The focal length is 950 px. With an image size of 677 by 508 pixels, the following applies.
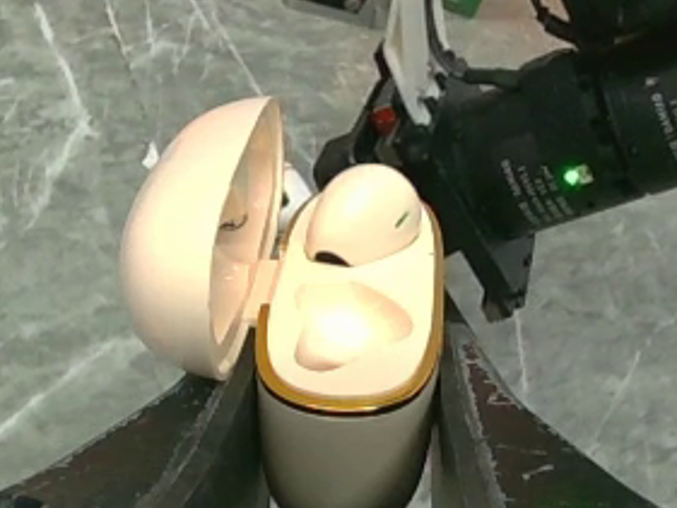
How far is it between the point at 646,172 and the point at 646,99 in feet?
0.085

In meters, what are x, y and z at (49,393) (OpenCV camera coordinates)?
(-0.119, 0.058, 0.399)

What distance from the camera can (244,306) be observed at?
0.401ft

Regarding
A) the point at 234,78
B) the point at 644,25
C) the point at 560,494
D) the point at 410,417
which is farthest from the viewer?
the point at 234,78

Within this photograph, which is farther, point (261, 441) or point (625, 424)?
point (625, 424)

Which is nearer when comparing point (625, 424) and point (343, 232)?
point (343, 232)

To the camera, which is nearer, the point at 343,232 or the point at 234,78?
the point at 343,232

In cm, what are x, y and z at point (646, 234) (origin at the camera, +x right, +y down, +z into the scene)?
(20.9, -1.3, 62.7)

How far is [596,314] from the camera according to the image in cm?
55.9

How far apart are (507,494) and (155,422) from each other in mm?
40

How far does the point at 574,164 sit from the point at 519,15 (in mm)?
450

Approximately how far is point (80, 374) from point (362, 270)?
1.014ft

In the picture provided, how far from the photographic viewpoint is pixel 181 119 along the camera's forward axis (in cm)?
52.6

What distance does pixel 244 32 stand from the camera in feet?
1.947

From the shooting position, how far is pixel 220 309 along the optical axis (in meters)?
0.113

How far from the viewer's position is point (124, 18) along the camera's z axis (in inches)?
22.04

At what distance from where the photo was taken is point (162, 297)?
0.107 metres

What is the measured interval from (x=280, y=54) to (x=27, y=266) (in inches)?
9.12

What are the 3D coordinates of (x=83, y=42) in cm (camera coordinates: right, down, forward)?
(-14.2, -11.9, 53.4)

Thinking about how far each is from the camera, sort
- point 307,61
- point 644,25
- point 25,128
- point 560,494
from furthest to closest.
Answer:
point 307,61
point 25,128
point 644,25
point 560,494

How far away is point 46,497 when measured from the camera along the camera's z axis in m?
0.081

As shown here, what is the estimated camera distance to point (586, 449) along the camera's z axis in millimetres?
490

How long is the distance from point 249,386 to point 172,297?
0.050 ft
